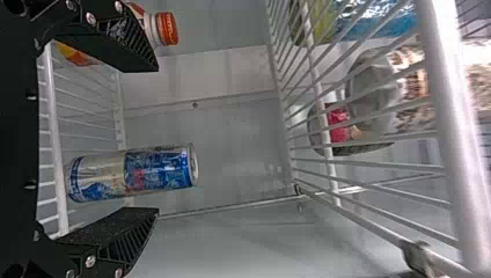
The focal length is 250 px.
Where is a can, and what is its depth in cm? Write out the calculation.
Position in the image: (133, 172)
Edge pixels: (128, 150), (134, 195)
Span in pixels = √((134 - 128)² + (195 - 150)²) = 45 px
Real span ≈ 4.9 cm
Distance = focal length · real span / span in pixels = 250 · 4.9 / 45 = 27.2 cm
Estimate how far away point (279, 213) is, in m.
0.341
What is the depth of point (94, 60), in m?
0.299
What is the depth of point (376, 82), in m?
0.158
